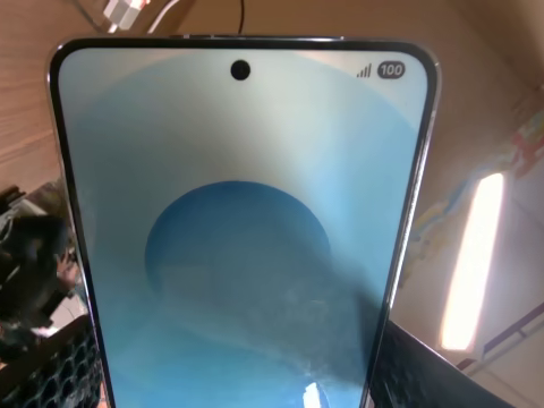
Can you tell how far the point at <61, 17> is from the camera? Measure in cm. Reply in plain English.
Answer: In this image, the depth of the point at <61, 17> is roughly 36 cm.
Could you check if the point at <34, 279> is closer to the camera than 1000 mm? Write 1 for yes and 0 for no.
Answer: 1
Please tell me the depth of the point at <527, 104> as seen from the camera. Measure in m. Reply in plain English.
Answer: The z-distance from the camera to the point at <527, 104> is 0.98 m.
